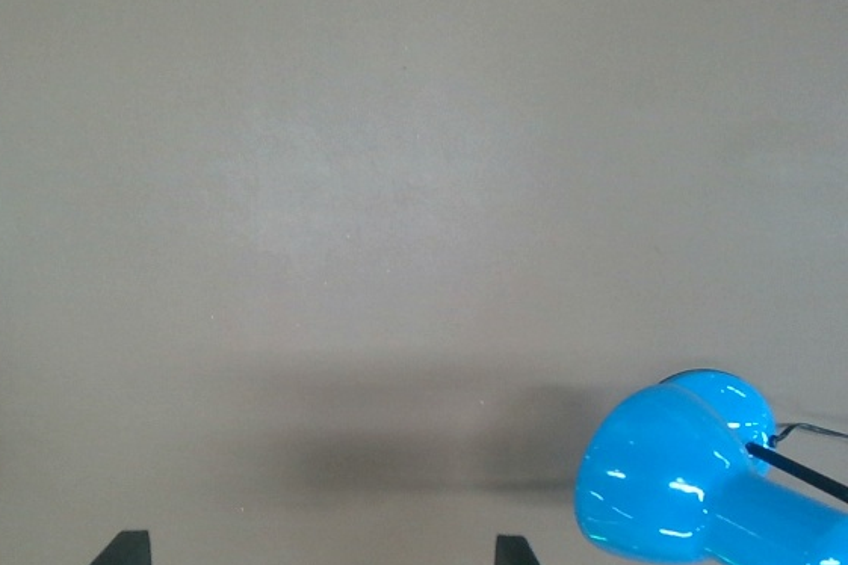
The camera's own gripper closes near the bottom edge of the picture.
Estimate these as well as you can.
TCP to the shiny blue lamp along tool axis = 15.8 centimetres.
the shiny blue lamp lateral offset from the fingertips = 19.4 centimetres to the right.
